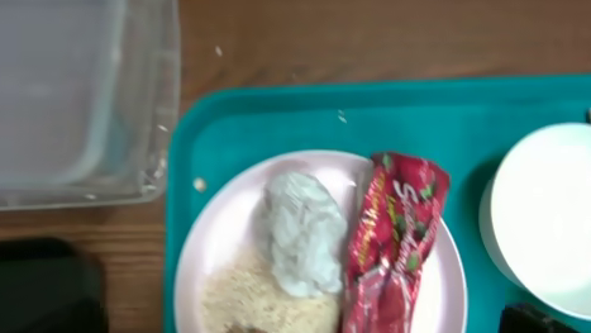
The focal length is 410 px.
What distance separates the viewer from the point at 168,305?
26.5 centimetres

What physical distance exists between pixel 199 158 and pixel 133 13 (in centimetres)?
10.6

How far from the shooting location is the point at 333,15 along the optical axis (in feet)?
1.089

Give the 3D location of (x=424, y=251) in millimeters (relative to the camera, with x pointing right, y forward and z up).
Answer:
(75, 235, -49)

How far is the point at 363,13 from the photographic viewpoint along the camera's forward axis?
0.332 meters

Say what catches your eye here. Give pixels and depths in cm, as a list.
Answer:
- foil ball [305,233]: 25.9 cm
- plate [211,237]: 27.9 cm

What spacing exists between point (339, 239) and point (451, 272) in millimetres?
78

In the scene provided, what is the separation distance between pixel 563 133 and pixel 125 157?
0.276 metres

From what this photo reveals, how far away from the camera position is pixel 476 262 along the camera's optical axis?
0.928ft

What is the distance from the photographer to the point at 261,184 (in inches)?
11.36

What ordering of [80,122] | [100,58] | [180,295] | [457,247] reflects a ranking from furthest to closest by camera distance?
1. [80,122]
2. [457,247]
3. [180,295]
4. [100,58]

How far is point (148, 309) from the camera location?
280 mm

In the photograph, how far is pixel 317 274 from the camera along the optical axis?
10.02 inches

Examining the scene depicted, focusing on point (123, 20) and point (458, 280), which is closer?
point (123, 20)

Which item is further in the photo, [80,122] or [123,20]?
[80,122]

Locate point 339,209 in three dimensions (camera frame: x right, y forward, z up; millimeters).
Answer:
(29, 269, -28)

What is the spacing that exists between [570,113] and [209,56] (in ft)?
0.922

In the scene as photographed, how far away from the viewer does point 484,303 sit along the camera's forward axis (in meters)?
0.277
